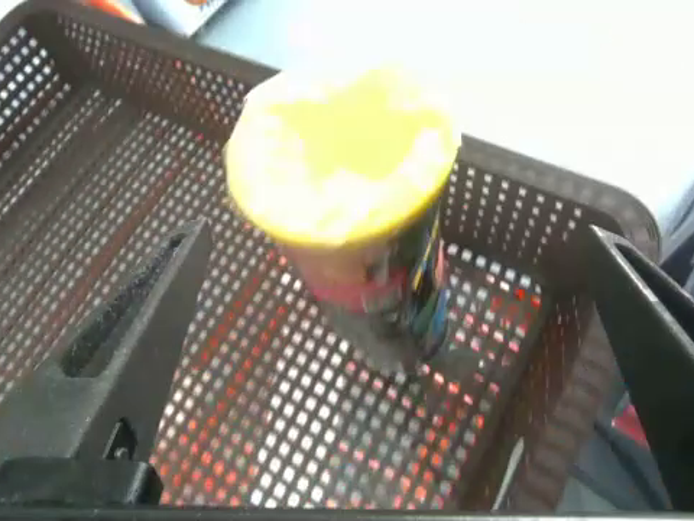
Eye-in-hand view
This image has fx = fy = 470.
Is the can at (357,217) more remote from the camera than pixel (402,429)? (Y/N) N
Find which of pixel (60,112) and pixel (250,324) lies farther from the camera. pixel (60,112)
how about pixel (519,167), is it farther than 20 cm from the camera
(Y/N) Y
Which is nearer to us in this shot, pixel (644,479) or pixel (506,320)? pixel (506,320)
Now find how far pixel (519,167) is from pixel (60,112). 43.4 cm
